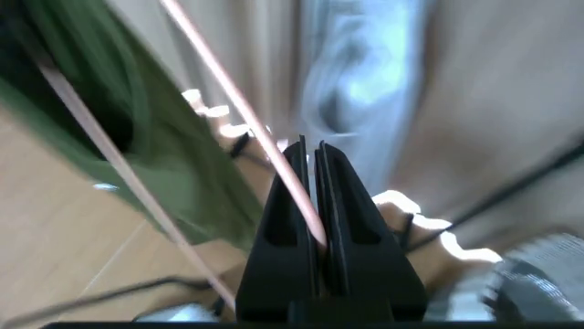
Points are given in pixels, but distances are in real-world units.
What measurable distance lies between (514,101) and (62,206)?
1.529 metres

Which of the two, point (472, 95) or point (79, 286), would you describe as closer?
point (472, 95)

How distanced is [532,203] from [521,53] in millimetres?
387

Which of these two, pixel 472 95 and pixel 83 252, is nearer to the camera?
pixel 472 95

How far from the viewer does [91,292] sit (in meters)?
1.052

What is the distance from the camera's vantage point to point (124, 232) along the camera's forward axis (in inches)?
45.01

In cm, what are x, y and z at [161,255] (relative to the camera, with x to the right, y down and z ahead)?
(-47.9, 33.2, 110.0)

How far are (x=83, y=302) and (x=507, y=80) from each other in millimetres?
1394

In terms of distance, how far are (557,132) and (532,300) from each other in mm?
436

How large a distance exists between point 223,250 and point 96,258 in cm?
48.7

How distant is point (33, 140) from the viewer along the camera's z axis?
52.29 inches

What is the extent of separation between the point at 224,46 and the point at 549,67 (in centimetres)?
68.8

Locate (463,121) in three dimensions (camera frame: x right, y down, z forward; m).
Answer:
(0.400, -0.104, 0.692)

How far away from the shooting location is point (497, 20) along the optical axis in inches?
19.10

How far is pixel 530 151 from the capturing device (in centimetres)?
67.4

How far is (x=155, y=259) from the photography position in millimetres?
1094

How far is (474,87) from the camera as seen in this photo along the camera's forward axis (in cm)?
60.5

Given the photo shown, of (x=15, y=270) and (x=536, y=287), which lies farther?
(x=15, y=270)

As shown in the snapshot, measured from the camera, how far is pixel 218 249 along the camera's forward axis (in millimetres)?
1074

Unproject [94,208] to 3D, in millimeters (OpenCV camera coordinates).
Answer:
(-792, 174, 1189)

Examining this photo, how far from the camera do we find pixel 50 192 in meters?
1.223
